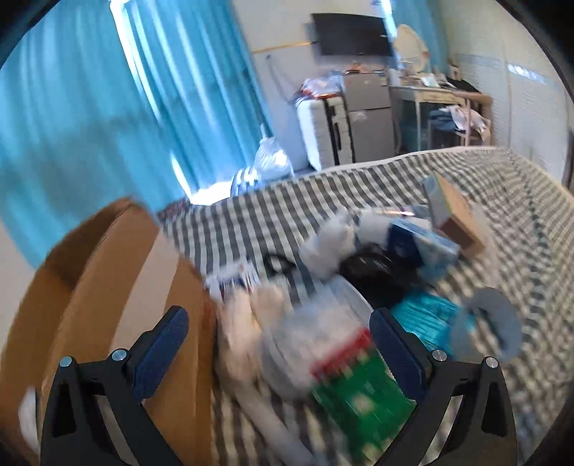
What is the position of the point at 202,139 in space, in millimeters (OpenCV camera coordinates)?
(-632, -885, 1635)

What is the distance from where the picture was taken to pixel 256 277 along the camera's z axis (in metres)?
0.254

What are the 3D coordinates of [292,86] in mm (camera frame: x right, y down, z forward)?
(115, -1248, 1405)

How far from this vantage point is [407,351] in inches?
2.69

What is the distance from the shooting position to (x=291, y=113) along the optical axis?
154.7 cm

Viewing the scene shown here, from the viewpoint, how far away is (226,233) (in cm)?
30.4

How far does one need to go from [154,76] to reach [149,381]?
2014 millimetres

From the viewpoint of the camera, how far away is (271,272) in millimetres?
256

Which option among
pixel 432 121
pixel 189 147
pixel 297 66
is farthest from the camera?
pixel 189 147

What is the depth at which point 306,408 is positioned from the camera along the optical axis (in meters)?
0.143

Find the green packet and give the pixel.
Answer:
[359, 398]

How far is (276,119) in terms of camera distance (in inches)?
61.70

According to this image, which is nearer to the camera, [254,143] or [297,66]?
[297,66]

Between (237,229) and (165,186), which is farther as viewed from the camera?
(165,186)

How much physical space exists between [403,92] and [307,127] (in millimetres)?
891

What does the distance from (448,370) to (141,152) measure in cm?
170.3

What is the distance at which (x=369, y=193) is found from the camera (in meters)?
0.297

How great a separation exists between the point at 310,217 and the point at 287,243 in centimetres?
5.2

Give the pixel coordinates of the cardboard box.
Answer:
[118,287]
